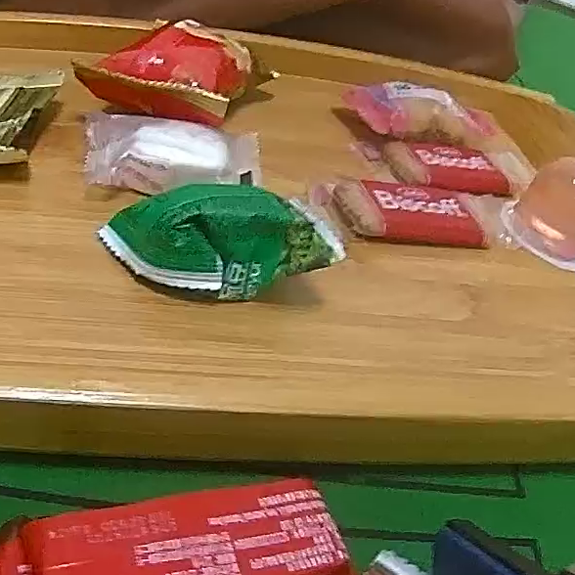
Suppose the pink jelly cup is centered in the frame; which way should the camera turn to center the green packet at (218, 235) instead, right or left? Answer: Left.
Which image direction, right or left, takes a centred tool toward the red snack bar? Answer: Left.
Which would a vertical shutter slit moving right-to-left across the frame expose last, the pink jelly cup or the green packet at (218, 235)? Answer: The green packet.
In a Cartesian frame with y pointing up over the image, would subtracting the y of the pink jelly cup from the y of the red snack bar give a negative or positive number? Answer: Negative.
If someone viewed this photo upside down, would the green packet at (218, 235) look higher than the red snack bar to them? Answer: No.
